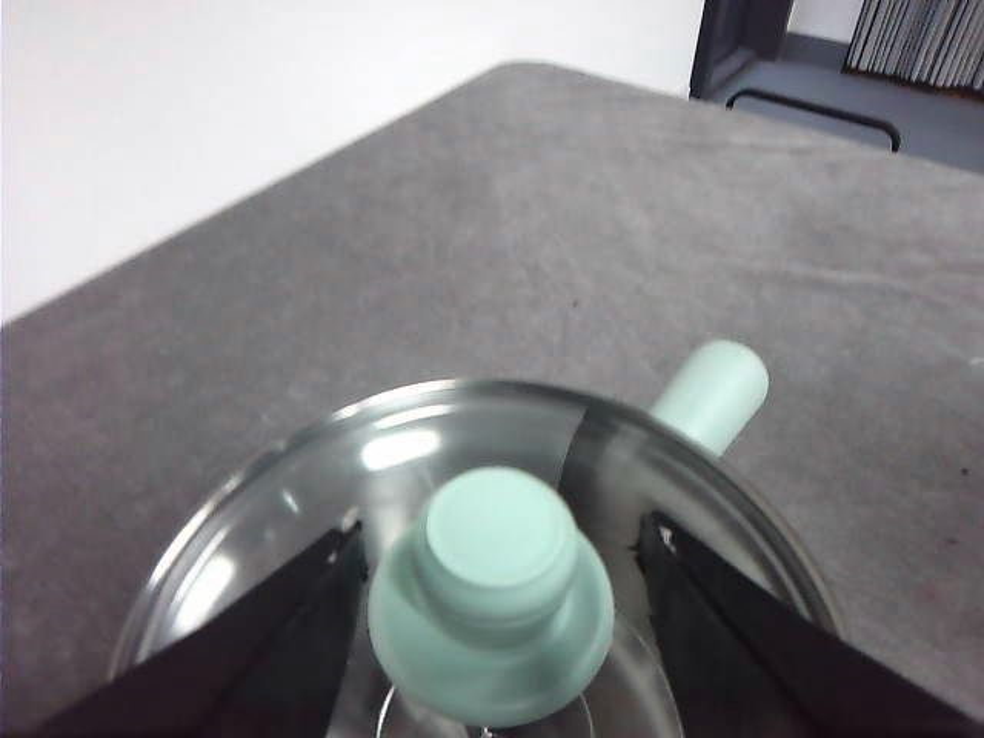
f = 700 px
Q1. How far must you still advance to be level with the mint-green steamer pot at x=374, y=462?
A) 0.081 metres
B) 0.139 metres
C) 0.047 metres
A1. A

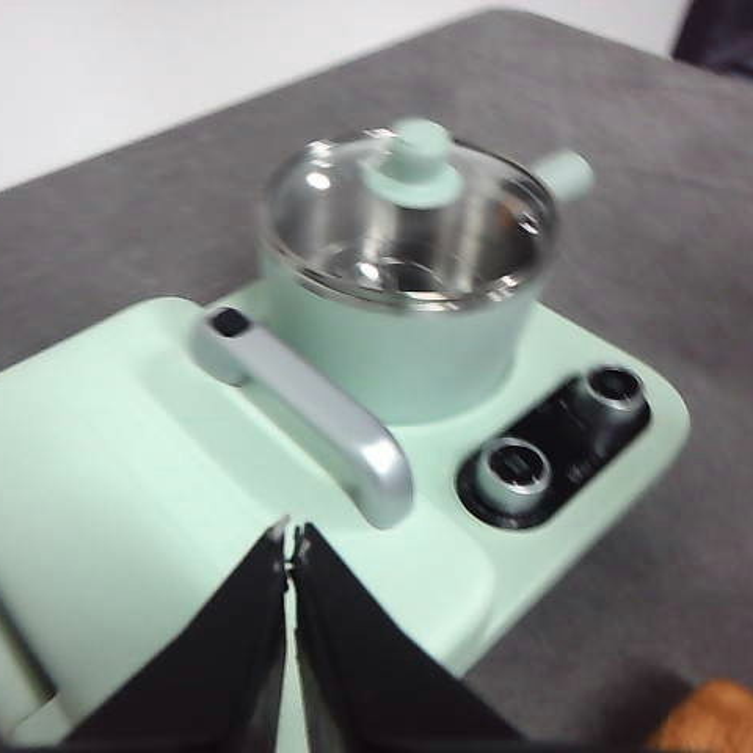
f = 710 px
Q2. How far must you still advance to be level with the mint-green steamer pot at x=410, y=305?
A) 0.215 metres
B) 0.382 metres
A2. A

